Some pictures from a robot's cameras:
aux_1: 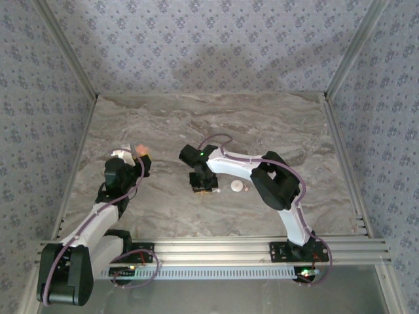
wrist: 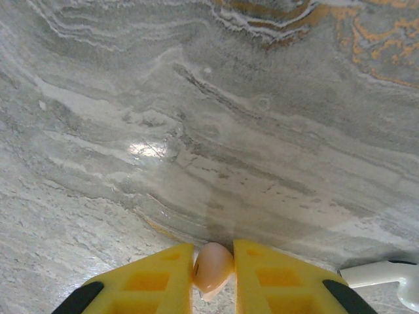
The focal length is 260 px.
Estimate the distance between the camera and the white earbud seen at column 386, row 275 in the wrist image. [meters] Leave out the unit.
0.084
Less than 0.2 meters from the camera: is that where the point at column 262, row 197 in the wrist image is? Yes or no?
yes
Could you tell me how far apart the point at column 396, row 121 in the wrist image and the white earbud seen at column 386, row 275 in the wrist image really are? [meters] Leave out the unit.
0.053
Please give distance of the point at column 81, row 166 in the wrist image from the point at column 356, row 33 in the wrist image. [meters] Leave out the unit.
0.089
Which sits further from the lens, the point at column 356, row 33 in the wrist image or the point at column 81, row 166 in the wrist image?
point at column 81, row 166 in the wrist image
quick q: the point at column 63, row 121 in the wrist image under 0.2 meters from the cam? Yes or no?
yes
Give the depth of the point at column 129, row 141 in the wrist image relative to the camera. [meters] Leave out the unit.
0.080
